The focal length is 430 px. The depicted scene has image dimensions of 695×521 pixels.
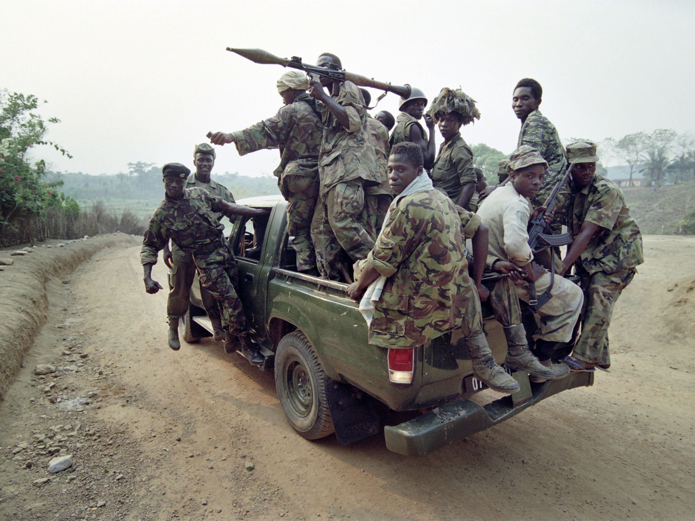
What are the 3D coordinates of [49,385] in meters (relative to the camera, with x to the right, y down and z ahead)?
(-3.04, 1.27, 4.32)

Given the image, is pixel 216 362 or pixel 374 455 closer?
pixel 374 455

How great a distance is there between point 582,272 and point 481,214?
3.58 feet

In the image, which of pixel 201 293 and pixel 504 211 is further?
pixel 201 293

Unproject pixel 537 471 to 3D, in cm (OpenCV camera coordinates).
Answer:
(132, 147, 305)

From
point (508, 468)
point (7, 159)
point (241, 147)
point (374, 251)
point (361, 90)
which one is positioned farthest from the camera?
point (7, 159)

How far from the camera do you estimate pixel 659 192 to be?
20.2 meters

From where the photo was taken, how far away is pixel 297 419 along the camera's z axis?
137 inches

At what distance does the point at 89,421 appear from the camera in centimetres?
365

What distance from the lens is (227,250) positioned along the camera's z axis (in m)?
4.45

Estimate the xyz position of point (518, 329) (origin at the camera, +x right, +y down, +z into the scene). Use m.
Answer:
(1.10, 0.45, 2.81)

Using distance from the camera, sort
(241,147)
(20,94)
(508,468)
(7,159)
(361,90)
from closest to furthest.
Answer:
(508,468)
(241,147)
(361,90)
(7,159)
(20,94)

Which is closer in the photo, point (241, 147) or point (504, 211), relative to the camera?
point (504, 211)

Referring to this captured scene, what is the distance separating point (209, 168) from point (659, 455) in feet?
18.2

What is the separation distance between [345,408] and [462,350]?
100 centimetres

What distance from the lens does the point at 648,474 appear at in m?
3.06

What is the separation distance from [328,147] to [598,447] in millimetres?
3198

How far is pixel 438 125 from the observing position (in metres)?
4.44

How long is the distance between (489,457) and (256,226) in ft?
10.5

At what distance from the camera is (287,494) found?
2845 millimetres

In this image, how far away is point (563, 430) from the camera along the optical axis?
3.63 m

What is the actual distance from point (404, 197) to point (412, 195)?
0.20 ft

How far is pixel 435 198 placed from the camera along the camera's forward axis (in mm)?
2445
